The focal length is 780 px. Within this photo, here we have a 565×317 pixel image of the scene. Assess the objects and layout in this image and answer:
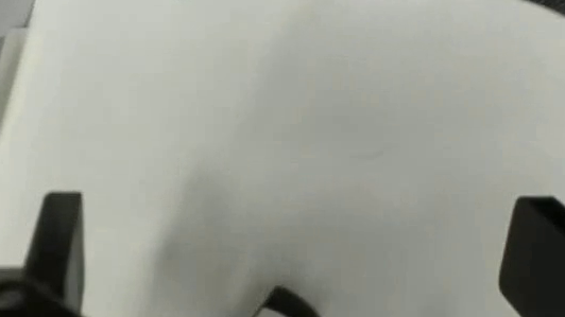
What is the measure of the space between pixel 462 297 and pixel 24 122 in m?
0.157

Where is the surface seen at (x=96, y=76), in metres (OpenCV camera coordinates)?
(-0.063, -0.028, 0.261)

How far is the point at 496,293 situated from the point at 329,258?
51 mm

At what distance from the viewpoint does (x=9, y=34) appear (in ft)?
0.846

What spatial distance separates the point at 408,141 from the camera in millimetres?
248

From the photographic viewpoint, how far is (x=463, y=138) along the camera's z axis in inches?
9.69

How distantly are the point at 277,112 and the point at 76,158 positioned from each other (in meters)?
0.073

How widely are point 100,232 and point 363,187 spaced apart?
0.092 metres

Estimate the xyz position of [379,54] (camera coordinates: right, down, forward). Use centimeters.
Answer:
(2.8, -3.1, 24.5)

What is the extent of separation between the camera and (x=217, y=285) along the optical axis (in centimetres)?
26.6

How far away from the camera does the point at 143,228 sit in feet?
0.876

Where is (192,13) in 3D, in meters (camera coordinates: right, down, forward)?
(-0.029, -0.047, 0.252)

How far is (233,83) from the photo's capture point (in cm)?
25.4

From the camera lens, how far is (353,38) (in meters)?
0.246

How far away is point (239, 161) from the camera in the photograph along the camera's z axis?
257 mm

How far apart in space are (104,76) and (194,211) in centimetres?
5.5

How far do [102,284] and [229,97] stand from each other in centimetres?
8.3

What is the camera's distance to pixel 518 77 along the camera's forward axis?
241 millimetres
